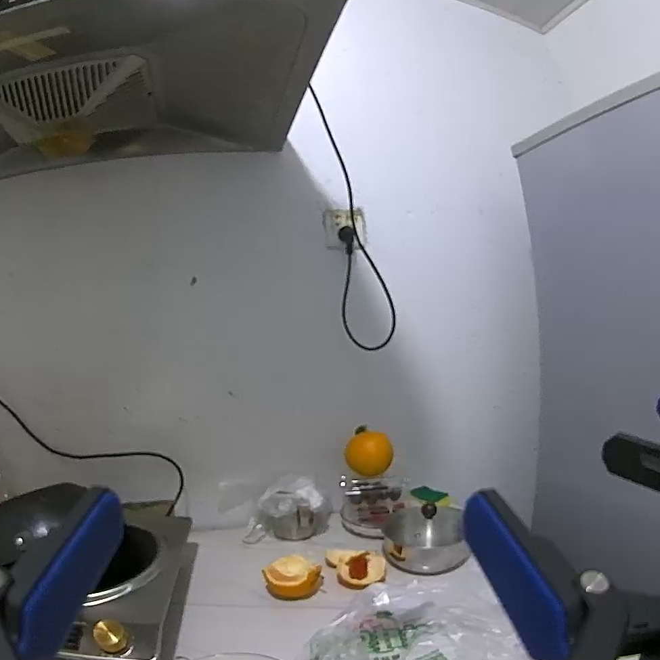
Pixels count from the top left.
If the induction cooker slid steadily leftward across the picture while the whole orange at (369, 454) stayed put, would their side-to-side gap shrink at first?
Answer: no
Suppose the camera faces due south. Is the induction cooker on the east or west side of the whole orange at (369, 454)?
Answer: east
Moving your eyes upward from the bottom of the picture, which do you hit first: the induction cooker or the whole orange at (369, 454)?
Answer: the induction cooker
Suppose the image is rotated 180 degrees. Which of the whole orange at (369, 454) or the induction cooker would end up nearer the bottom edge?
Answer: the whole orange
